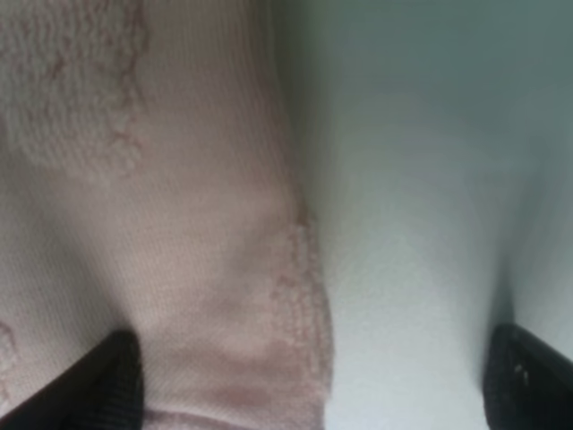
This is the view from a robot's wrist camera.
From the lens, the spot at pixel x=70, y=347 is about eleven centimetres away.
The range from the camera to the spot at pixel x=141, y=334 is eleven centimetres.
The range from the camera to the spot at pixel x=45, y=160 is ten centimetres.
